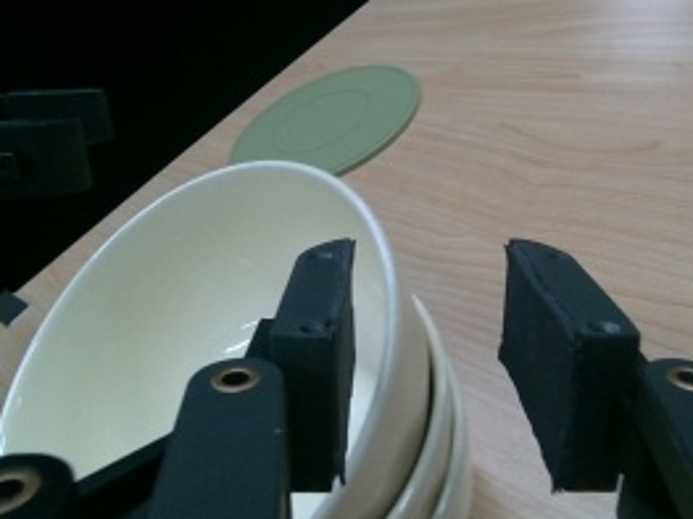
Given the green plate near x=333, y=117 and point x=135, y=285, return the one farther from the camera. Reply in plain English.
Measured from the camera, the farther of the green plate near x=333, y=117 and point x=135, y=285 is the green plate near x=333, y=117.
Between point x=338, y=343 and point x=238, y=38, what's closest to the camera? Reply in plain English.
Depth-wise, of point x=338, y=343 and point x=238, y=38, the nearer is point x=338, y=343.
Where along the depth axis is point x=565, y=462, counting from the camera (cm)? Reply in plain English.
From the look of it, point x=565, y=462 is 7.8 centimeters from the camera.
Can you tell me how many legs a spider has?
A spider has eight legs.
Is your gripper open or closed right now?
Your gripper is open, with a gap between its two black fingers.
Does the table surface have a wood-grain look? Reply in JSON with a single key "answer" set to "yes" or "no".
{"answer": "yes"}
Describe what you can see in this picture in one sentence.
Two black gripper fingers are positioned around the rim of a stack of cream-colored bowls on a light wooden table, with a flat green disc lying behind them.
